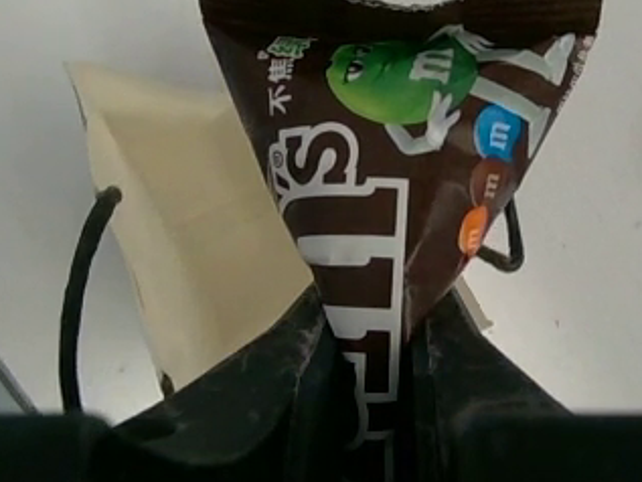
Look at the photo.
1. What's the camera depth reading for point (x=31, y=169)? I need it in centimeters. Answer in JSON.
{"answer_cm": 43.7}
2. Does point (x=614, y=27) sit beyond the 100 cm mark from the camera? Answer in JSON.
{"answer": false}
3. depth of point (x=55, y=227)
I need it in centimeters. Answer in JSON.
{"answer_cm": 43.9}
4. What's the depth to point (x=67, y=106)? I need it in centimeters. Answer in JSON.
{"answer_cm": 43.9}
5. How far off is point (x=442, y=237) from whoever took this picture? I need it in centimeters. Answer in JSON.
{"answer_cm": 11.1}
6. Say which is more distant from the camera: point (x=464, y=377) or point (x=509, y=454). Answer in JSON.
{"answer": "point (x=464, y=377)"}
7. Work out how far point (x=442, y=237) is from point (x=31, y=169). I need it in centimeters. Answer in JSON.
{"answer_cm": 36.8}
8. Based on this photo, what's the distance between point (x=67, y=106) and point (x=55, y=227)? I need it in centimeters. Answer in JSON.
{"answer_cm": 6.5}
